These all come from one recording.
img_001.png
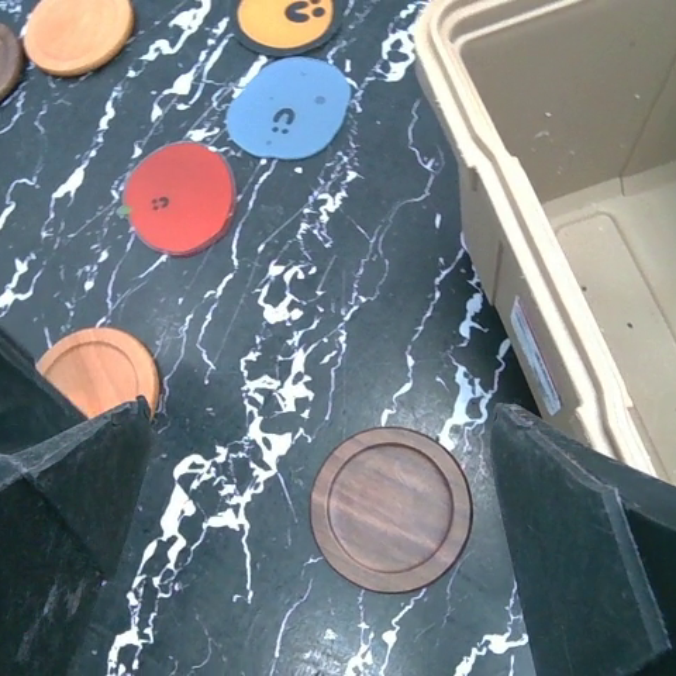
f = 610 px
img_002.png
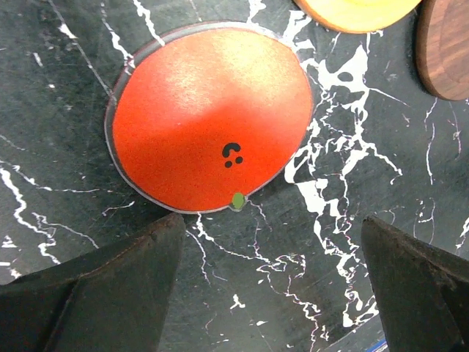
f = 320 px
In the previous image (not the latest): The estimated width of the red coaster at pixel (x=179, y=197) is 3 in.
